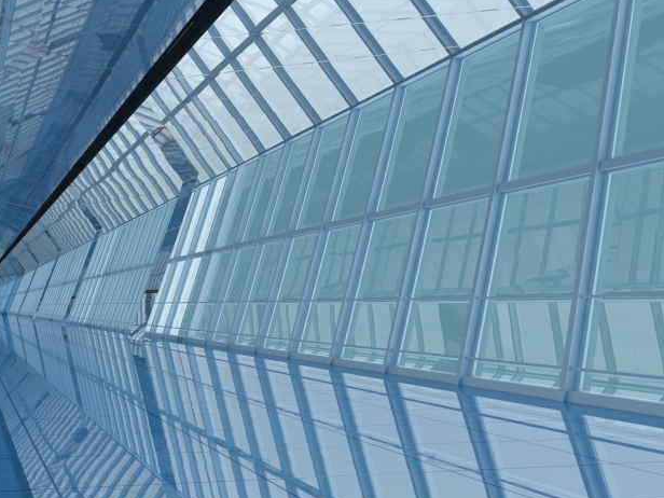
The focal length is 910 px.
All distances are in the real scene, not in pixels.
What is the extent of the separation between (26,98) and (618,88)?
866cm

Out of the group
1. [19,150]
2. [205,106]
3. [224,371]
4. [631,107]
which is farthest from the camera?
[631,107]

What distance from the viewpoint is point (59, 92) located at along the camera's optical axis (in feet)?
42.5

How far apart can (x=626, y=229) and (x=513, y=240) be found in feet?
25.0

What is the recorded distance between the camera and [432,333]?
36.1 metres

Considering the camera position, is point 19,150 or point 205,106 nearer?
point 205,106

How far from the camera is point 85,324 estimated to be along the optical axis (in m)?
42.5

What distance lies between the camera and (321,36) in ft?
35.1

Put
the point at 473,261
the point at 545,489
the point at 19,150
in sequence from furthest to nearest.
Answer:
the point at 473,261, the point at 19,150, the point at 545,489

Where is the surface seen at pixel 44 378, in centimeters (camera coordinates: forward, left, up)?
(1123, 334, -145)

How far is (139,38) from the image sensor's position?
984cm

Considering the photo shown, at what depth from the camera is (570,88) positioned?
147 feet

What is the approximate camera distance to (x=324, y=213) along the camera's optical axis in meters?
17.2

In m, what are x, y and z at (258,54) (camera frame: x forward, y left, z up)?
(11.06, 0.89, 2.34)

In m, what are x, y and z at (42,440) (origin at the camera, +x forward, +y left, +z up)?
(6.16, 1.82, -1.15)

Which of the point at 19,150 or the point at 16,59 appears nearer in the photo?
the point at 16,59

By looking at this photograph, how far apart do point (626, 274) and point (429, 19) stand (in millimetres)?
35687

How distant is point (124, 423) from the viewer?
23.4 ft

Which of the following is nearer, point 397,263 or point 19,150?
point 19,150

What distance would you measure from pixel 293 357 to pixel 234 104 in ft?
15.2

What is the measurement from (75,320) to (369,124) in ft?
51.7

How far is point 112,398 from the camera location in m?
9.00

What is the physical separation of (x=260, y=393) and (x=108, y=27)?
408 cm
